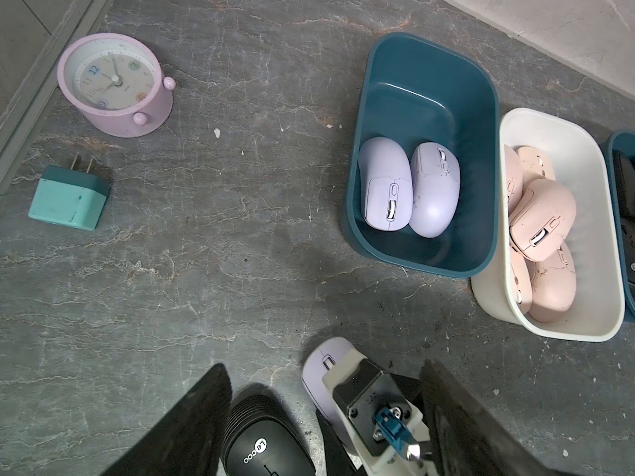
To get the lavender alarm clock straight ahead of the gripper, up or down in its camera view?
Up
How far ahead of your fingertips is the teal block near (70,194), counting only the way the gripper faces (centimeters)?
Approx. 16.0 centimetres
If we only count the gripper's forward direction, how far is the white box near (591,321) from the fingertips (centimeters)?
Approx. 16.9 centimetres
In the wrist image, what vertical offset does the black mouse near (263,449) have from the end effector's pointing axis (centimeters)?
Down: 17.2 centimetres
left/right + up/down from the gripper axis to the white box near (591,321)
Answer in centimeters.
Right: 30.4 centimetres and down: 14.0 centimetres
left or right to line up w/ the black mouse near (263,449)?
Left
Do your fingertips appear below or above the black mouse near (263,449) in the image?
Above
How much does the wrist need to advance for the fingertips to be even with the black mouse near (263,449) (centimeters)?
Approx. 6.3 centimetres
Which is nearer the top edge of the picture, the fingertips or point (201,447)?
The fingertips
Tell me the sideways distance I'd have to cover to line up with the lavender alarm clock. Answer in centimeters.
Left: 21.1 centimetres
